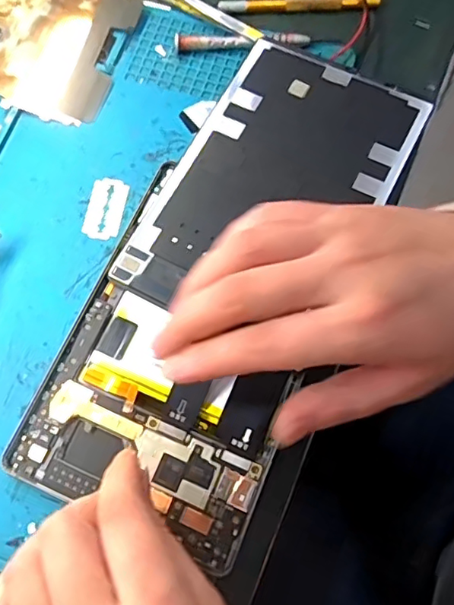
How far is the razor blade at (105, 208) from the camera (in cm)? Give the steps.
Edges: (113, 178), (97, 239)
Real size: about 3.9 cm
Size in the image = sqrt((113 - 97)^2 + (239 - 178)^2) = 63 px
Focal length: about 560 px
Distance from the camera = focal length * real size / size in the image = 560 * 3.9 / 63 = 34.7 cm
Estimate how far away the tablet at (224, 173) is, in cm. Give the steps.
Edges: (294, 48), (62, 501)
Real size: about 29.5 cm
Size in the image = sqrt((294 - 62)^2 + (501 - 48)^2) = 509 px
Distance from the camera = focal length * real size / size in the image = 560 * 29.5 / 509 = 32.5 cm
